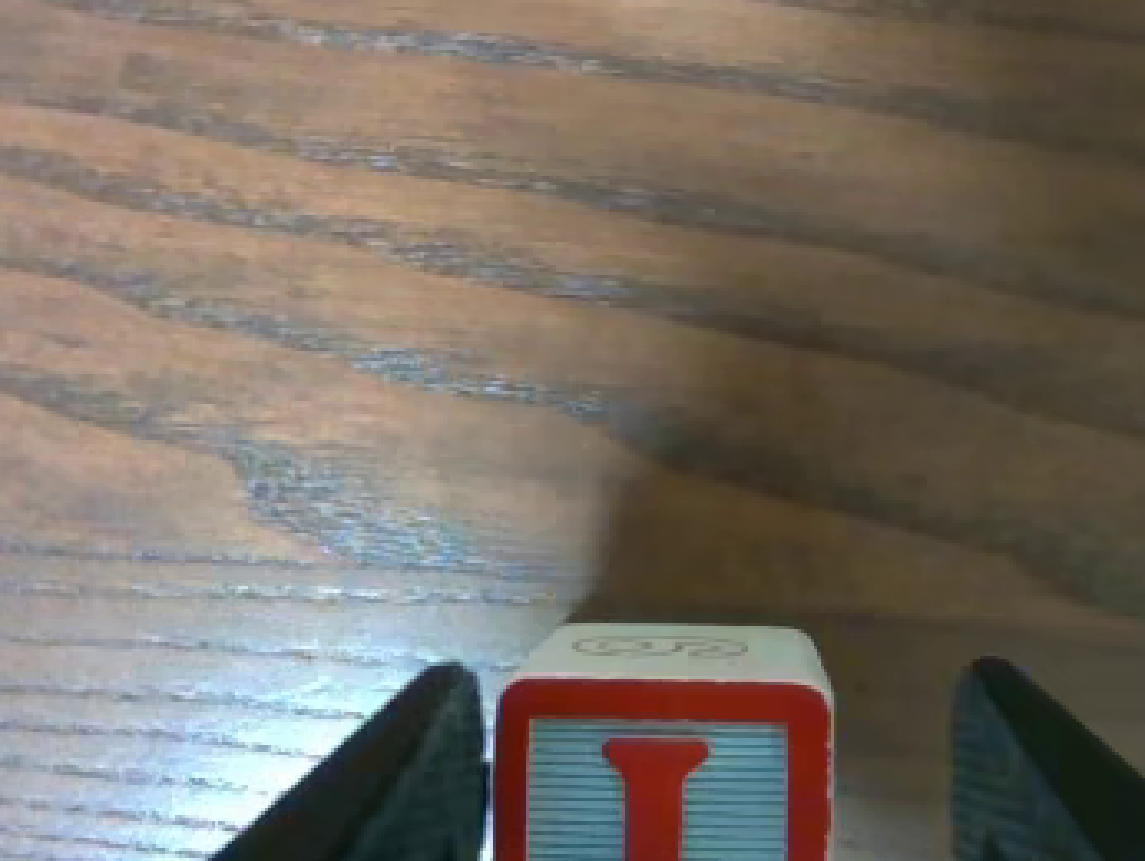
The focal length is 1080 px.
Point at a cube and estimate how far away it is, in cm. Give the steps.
Position in the image: (666, 720)
Opposite edges: (498, 789), (828, 789)
Apparent size = 828 − 498 = 330 px
Actual size ≈ 2.7 cm
Depth = focal length × actual size ÷ apparent size = 1080 × 2.7 ÷ 330 = 8.8 cm
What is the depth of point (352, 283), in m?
0.129
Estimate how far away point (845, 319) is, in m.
0.127
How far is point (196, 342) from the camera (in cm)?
12.9
